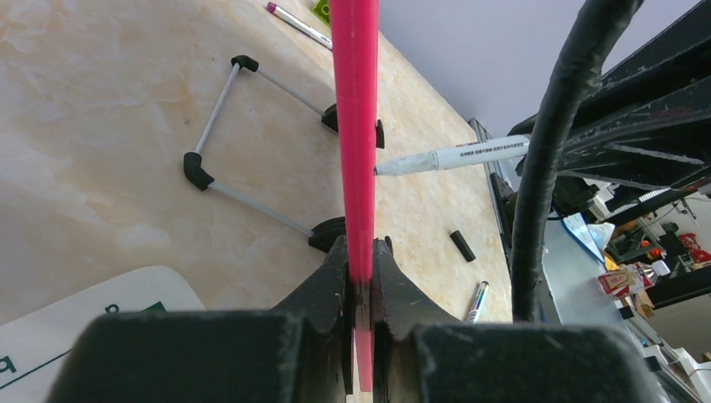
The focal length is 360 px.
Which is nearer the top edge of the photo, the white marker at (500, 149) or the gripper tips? The white marker at (500, 149) is closer to the top edge than the gripper tips.
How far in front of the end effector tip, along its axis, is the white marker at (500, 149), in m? For the fingertips to be even with the white marker at (500, 149), the arm must advance 0.049 m.
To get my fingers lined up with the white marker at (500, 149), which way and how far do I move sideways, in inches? The lateral offset of the white marker at (500, 149) from the gripper fingertips is 2.6 in to the right.
